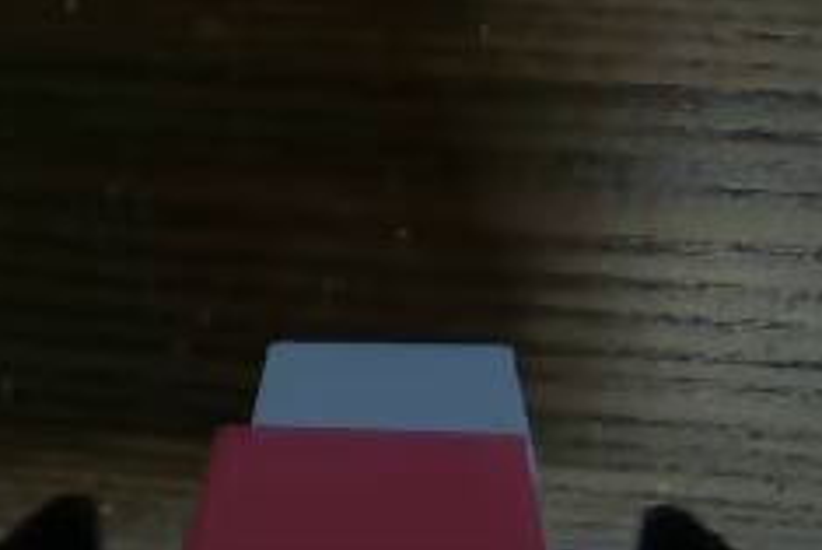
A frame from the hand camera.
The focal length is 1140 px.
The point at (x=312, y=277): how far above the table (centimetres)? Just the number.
0.0
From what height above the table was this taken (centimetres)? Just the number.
11.0
